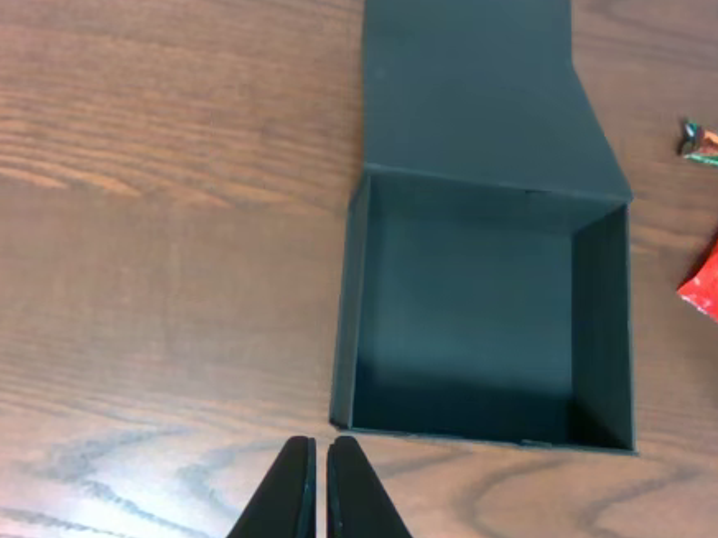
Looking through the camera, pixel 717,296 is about 474 mm away.
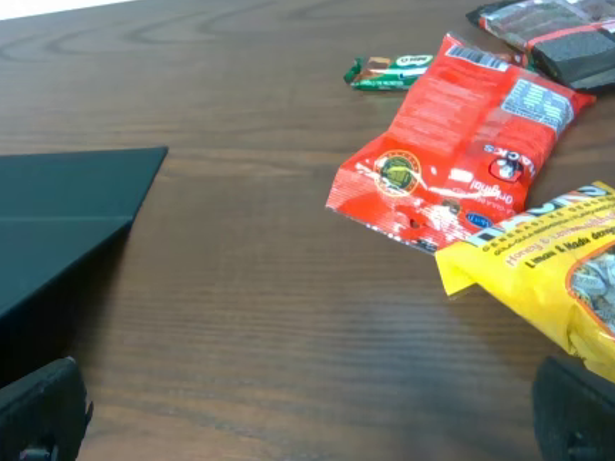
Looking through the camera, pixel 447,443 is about 200 mm away.
